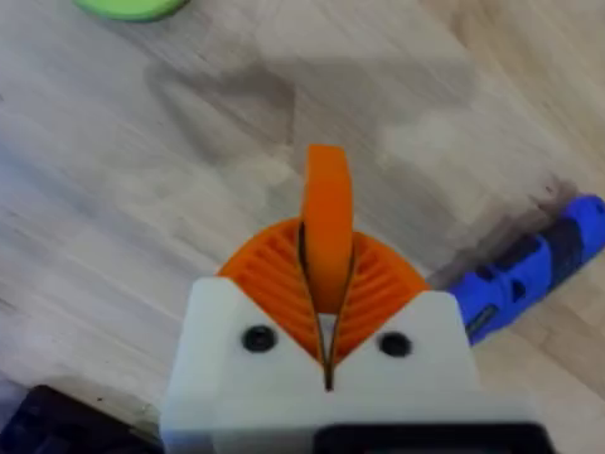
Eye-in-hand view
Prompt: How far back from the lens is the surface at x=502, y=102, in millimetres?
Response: 329 millimetres

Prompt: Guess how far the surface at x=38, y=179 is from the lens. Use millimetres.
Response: 309 millimetres

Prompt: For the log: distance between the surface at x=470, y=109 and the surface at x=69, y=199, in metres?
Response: 0.286 metres

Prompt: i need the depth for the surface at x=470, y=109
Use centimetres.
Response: 32.8 centimetres

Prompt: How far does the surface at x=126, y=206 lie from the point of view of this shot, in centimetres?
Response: 32.1 centimetres

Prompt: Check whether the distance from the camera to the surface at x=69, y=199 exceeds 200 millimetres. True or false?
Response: True

